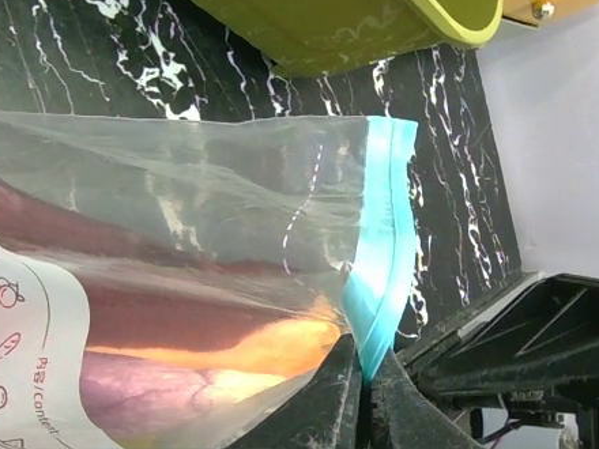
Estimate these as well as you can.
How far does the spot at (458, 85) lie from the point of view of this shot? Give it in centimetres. about 72.8 centimetres
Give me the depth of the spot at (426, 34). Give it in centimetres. about 38.0 centimetres
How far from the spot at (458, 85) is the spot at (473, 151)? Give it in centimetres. about 8.4 centimetres
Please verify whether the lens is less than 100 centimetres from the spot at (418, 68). yes
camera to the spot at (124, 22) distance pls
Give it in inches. about 15.7 inches
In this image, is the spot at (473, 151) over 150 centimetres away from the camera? no
